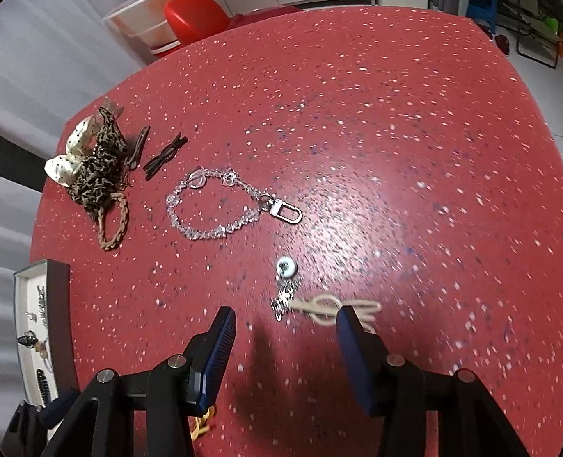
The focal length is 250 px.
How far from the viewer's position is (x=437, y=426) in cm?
10.0

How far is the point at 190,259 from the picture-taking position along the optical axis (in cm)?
17.6

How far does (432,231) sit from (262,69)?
0.210 metres

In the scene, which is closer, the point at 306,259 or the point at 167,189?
the point at 306,259

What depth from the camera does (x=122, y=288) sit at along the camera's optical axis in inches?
7.45

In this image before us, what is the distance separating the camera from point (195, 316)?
163 millimetres

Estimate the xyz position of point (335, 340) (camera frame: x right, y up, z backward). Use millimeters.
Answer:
(32, -66, -136)

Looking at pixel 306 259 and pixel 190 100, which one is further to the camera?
pixel 190 100

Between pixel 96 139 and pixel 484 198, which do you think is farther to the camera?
pixel 96 139

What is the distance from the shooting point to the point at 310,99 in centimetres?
18.8

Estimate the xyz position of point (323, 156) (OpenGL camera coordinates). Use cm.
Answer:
(3.0, 5.1, -17.0)

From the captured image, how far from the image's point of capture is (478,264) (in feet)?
0.403

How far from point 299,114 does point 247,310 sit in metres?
0.151

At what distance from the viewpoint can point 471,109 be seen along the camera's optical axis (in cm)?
14.9

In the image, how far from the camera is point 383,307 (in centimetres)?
13.4

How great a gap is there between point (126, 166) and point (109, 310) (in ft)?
0.495

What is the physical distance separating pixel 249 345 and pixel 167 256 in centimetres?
9.4
